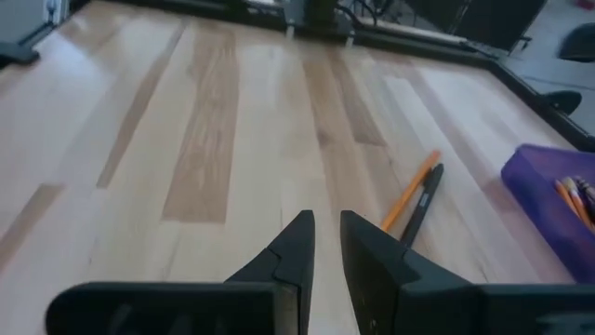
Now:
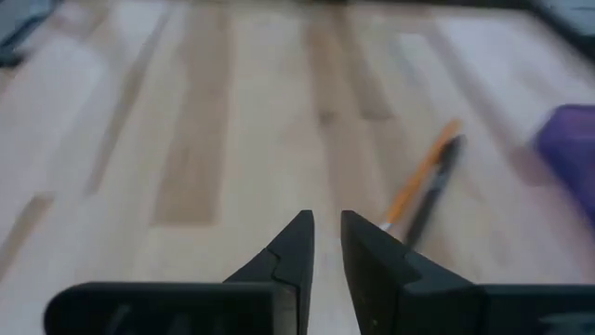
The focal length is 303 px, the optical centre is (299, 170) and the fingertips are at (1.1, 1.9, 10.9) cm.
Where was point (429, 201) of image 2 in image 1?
[417, 216]
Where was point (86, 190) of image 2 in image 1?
[97, 185]
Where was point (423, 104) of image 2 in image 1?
[409, 136]
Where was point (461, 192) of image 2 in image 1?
[443, 212]
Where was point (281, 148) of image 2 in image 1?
[284, 161]
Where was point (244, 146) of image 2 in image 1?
[250, 156]
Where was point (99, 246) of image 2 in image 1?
[108, 239]
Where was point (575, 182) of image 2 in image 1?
[538, 210]
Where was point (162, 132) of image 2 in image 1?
[173, 138]
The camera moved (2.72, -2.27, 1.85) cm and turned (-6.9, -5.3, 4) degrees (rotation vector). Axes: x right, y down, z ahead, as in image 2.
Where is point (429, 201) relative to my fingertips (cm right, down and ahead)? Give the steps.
Same point in image 1: (417, 216)
Lens distortion: small
With the camera's turn undone = (417, 216) rotated by (6.9, 5.3, -4) degrees = (451, 171)
Parallax in y = 171 - 201 = -30 px
Pixels from centre = 171 - 170 = 1 px
Depth = (focal length * move down - pixels from centre * move ahead) / parallax = (303 * (-2.27) - 1 * 1.85) / (-30) = (-687.81 - 1.85) / (-30) = -689.66 / (-30) = 23.0 cm
Right of the camera = (x - centre x) * depth / focal length = (429 - 299) * 23.0 / 303 = 9.9 cm
Down from the camera = (y - centre y) * depth / focal length = (201 - 170) * 23.0 / 303 = 2.4 cm
From the fingertips = (right, down, depth) - fingertips = (9.9, 2.4, 23.0) - (1.1, 1.9, 10.9) = (8.8, 0.5, 12.1) cm
Between the fingers? no
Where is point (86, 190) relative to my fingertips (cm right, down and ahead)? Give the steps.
Same point in image 1: (97, 185)
Lens distortion: small
With the camera's turn undone = (97, 185) rotated by (6.9, 5.3, -4) degrees = (136, 161)
Parallax in x = 136 - 86 = 50 px
Pixels from centre = 136 - 299 = -163 px
Depth = (focal length * move right - pixels from centre * move ahead) / parallax = (303 * 2.72 - (-163) * 1.85) / 50 = (824.16 - (-301.55)) / 50 = 1125.71 / 50 = 22.5 cm
Right of the camera = (x - centre x) * depth / focal length = (86 - 299) * 22.5 / 303 = -15.8 cm
Down from the camera = (y - centre y) * depth / focal length = (190 - 170) * 22.5 / 303 = 1.5 cm
From the fingertips = (right, down, depth) - fingertips = (-15.8, 1.5, 22.5) - (1.1, 1.9, 10.9) = (-16.9, -0.4, 11.6) cm
Between the fingers? no
